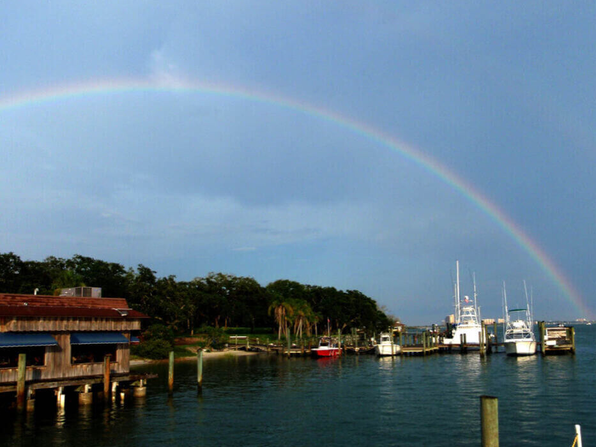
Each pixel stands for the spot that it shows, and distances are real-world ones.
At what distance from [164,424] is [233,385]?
20.8m

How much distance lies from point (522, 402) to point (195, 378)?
34840mm

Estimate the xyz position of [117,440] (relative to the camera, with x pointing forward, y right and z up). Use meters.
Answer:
(29.57, -10.07, -12.12)

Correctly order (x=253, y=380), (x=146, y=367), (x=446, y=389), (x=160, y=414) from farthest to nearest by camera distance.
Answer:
1. (x=146, y=367)
2. (x=253, y=380)
3. (x=446, y=389)
4. (x=160, y=414)

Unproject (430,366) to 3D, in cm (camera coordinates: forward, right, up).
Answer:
(7301, 1823, -1960)

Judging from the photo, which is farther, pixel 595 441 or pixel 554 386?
pixel 554 386

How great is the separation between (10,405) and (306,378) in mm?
32278

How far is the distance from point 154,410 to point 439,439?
20620 mm

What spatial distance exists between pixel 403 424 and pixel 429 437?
13.1ft

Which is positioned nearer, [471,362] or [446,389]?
[446,389]

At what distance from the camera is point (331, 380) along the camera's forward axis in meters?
58.2

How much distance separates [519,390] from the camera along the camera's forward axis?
47833 mm

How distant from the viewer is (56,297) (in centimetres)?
3899

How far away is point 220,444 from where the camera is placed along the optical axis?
29.1 meters

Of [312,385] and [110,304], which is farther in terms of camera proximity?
[312,385]

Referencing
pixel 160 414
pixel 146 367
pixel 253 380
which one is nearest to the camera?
pixel 160 414

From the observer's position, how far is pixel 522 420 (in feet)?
112

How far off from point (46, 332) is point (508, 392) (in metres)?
38.0

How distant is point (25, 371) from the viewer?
113ft

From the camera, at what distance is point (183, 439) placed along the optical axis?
30065 millimetres

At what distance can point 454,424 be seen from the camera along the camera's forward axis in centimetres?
3326

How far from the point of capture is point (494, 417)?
14.2 meters

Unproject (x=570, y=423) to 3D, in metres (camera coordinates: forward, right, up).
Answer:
(33.20, 16.95, -12.48)
